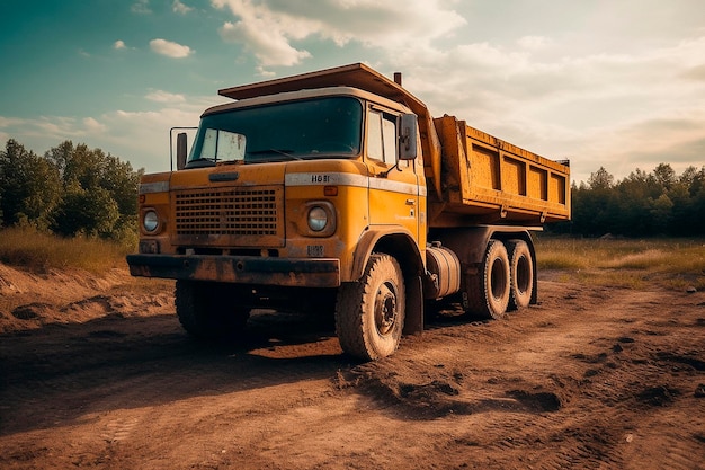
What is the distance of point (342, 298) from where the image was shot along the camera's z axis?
5168 millimetres

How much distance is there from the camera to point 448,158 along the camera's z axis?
7262 mm

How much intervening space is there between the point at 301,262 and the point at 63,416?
2159 mm

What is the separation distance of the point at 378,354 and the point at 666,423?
8.43 ft

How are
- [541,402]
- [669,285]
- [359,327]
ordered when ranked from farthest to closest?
[669,285] > [359,327] > [541,402]

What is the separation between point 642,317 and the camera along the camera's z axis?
877 cm

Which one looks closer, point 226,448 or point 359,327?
point 226,448

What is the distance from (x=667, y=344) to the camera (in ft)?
21.1

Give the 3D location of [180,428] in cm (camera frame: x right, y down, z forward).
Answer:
(-119, 134, 363)

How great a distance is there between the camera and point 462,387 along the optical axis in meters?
4.58

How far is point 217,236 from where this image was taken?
5199 millimetres

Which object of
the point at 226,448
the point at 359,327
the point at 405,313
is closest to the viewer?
the point at 226,448

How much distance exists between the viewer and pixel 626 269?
19.8 metres

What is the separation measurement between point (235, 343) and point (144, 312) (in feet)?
10.9

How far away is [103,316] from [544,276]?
558 inches

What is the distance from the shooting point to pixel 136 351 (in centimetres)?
612

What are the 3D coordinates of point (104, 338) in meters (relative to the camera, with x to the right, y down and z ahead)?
(-3.21, 1.34, 6.78)

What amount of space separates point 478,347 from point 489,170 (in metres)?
3.15

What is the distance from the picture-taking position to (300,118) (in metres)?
5.49

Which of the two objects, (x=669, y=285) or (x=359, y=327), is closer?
(x=359, y=327)

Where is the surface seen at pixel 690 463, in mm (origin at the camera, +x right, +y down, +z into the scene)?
(2002, 1352, 3105)

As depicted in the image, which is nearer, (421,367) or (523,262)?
(421,367)

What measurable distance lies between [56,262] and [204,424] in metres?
10.2
